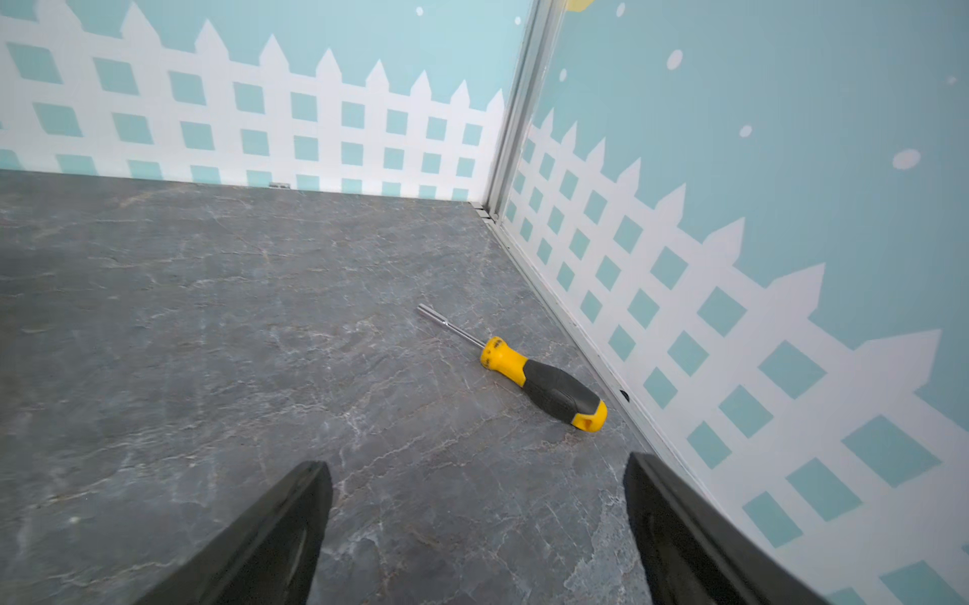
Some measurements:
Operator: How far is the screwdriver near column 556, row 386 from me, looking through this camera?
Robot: 0.266 m
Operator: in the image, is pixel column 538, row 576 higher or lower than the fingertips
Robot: lower
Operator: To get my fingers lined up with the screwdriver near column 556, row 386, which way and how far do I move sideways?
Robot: right: 0.060 m
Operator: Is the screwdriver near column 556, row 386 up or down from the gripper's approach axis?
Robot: down
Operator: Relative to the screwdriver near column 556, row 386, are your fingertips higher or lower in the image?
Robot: lower
